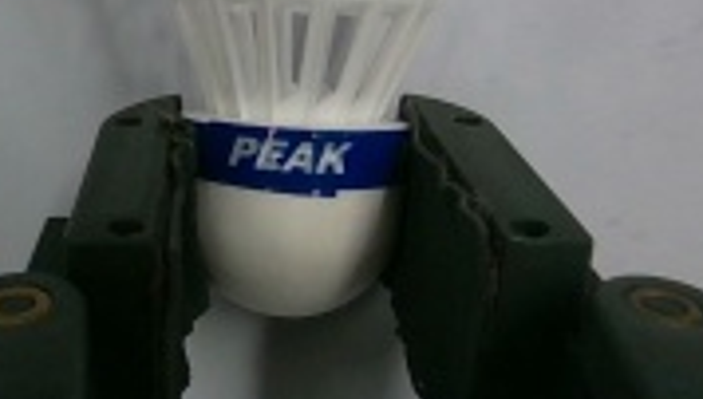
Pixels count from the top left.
the shuttlecock near (302,219) z distance from camera (centimeters): 8.0
the spot at (574,128) z distance from camera (centimeters): 11.8
the spot at (270,175) z distance from camera (centimeters): 7.9
the spot at (29,353) z distance from camera (centimeters): 6.0
the spot at (84,262) z distance from camera (centimeters): 6.7
the spot at (416,25) z distance from camera (centimeters): 8.0
the shuttlecock near (302,219) to the spot at (321,349) straight line (centimeters): 3.6
closer to camera (the spot at (578,242) vs the spot at (321,349)): spot at (578,242)
